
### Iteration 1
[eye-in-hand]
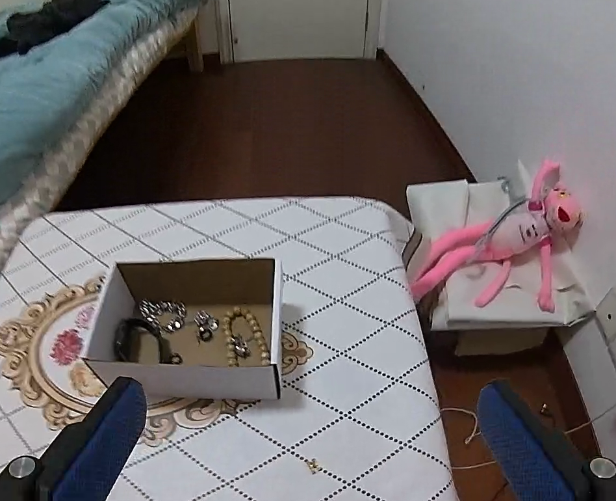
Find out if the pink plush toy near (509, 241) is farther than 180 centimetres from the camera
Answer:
Nope
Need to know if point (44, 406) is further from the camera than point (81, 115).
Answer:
Nope
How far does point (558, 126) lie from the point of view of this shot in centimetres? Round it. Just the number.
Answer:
74
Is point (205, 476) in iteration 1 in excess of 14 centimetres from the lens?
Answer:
Yep
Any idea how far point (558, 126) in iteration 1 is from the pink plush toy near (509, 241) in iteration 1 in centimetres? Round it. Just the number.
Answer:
29

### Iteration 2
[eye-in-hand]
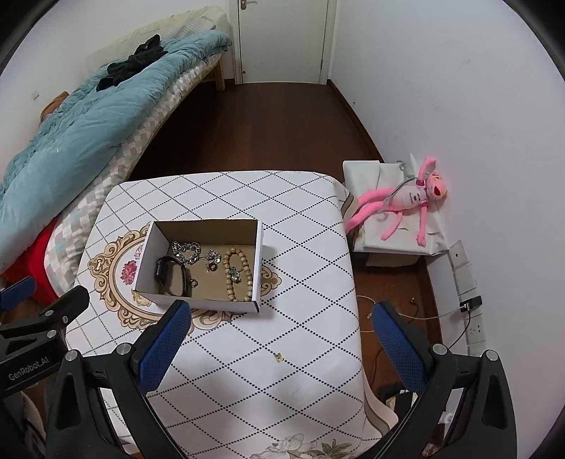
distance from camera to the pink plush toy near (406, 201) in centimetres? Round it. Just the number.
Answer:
68

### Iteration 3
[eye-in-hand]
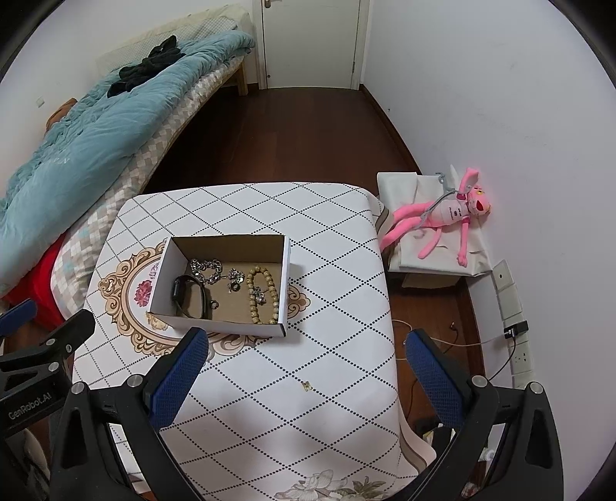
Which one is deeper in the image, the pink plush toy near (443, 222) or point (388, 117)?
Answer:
point (388, 117)
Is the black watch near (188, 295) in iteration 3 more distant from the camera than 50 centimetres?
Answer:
Nope
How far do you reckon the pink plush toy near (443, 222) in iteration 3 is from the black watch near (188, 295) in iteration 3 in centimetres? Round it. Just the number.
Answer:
75
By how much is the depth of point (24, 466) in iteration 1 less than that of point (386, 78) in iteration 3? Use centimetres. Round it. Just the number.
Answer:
114
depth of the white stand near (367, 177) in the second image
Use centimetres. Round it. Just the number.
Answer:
79
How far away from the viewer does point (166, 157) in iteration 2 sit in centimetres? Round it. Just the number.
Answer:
114
